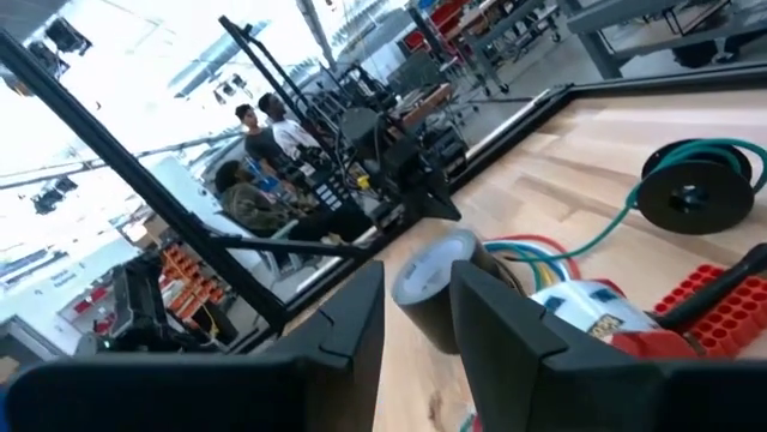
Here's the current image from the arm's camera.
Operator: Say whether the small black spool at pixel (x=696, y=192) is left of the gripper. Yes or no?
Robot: No
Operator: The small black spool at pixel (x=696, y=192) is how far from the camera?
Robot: Approximately 28.4 centimetres.
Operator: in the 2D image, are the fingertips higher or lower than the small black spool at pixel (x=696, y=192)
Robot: Lower.
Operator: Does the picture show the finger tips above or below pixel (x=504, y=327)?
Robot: Above.
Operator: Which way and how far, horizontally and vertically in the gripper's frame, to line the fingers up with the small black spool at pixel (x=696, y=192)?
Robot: Right 22.2 centimetres; down 3.0 centimetres.
